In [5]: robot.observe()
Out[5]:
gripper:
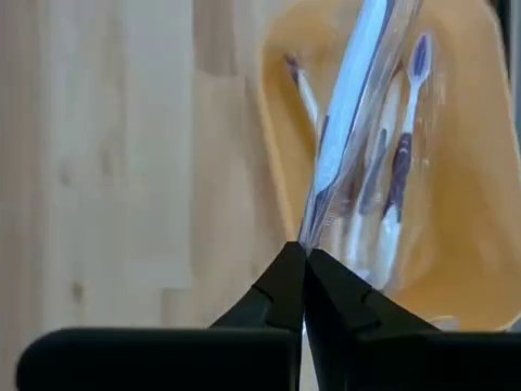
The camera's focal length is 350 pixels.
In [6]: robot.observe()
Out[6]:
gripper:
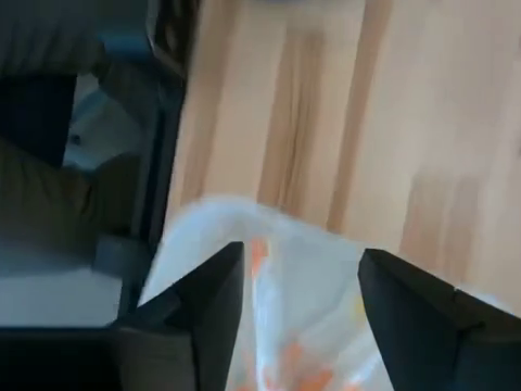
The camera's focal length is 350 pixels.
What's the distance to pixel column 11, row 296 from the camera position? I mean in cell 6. 24.8 inches
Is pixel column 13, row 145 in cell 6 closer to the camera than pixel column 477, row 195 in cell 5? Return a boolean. False
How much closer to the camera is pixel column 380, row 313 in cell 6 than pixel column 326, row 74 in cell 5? 6.0 inches
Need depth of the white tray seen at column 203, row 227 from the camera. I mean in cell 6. 8.4 inches
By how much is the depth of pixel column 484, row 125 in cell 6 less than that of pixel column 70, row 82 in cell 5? 1.6 inches
